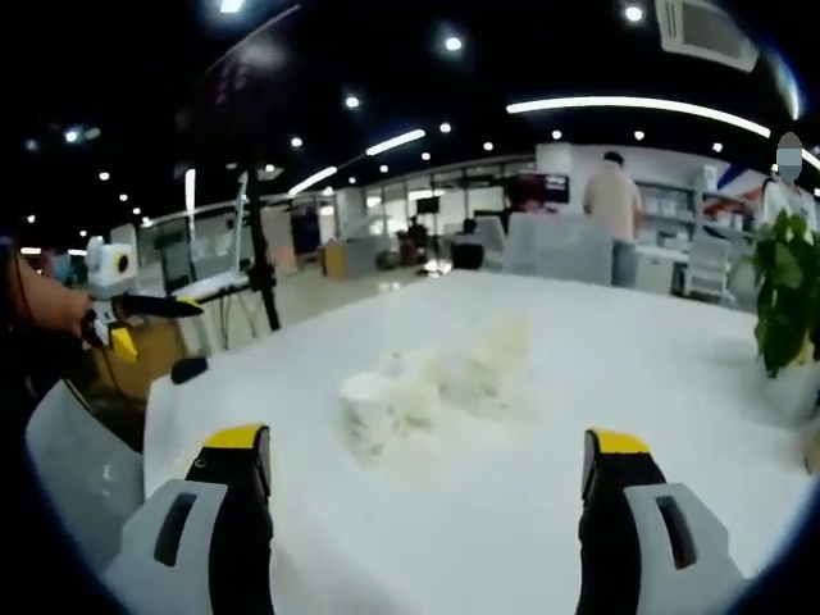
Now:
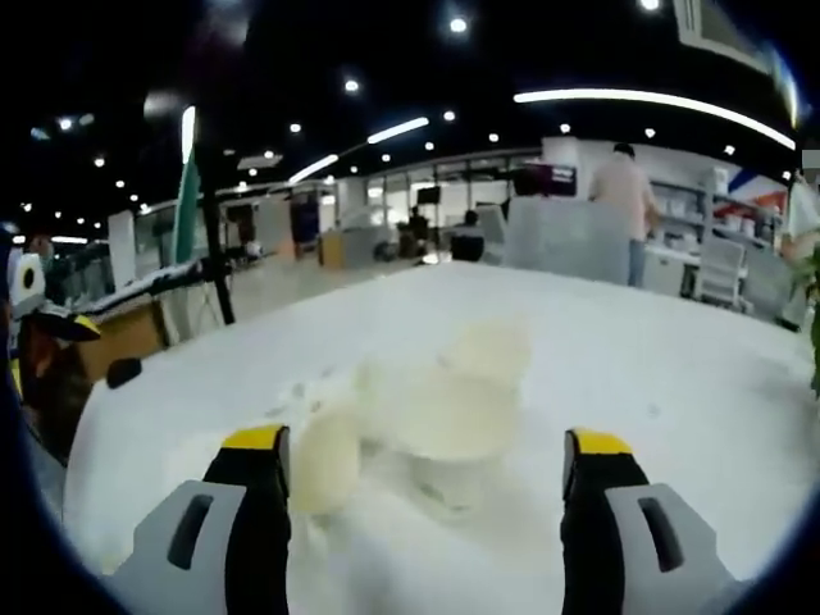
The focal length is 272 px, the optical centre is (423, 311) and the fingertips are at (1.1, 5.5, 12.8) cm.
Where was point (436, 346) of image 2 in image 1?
[449, 347]
